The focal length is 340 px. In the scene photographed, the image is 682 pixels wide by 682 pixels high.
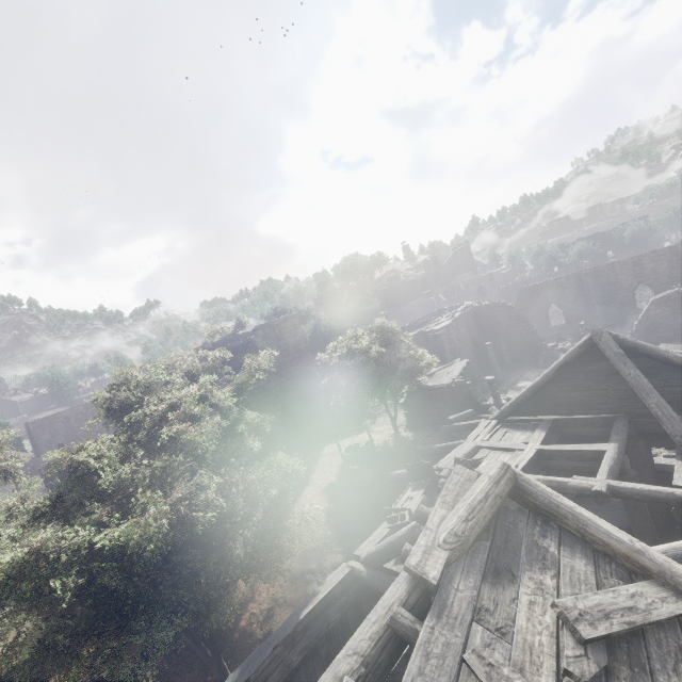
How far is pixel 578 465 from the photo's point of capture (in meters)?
10.9

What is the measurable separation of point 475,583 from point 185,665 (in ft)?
36.5

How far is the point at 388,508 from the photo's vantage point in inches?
388

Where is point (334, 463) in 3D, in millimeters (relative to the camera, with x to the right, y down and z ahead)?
(-415, 7302, 20406)

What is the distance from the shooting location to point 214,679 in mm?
9672

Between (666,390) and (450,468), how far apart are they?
7.30 m

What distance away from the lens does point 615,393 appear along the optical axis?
39.1ft

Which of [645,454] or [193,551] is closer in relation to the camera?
[193,551]

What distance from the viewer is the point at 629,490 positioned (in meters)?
8.47

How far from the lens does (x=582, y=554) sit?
4465mm

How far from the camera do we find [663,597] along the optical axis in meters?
3.99

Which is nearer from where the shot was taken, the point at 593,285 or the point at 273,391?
the point at 273,391

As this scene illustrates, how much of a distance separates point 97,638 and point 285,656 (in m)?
3.83

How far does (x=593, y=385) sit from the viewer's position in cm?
1234

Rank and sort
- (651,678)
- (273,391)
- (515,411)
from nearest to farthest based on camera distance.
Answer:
(651,678), (515,411), (273,391)

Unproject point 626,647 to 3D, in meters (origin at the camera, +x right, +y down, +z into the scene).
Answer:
(2.93, 3.15, 3.50)

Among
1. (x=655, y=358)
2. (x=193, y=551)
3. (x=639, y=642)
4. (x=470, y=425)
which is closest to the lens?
(x=639, y=642)

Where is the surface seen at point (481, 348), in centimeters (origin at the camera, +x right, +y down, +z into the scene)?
(1538, 88, 3744)

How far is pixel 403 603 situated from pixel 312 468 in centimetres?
1748

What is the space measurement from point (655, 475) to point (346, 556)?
11347mm

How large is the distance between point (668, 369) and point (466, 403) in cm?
1033

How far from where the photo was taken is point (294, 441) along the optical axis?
91.5 feet

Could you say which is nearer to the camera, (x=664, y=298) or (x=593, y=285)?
(x=664, y=298)
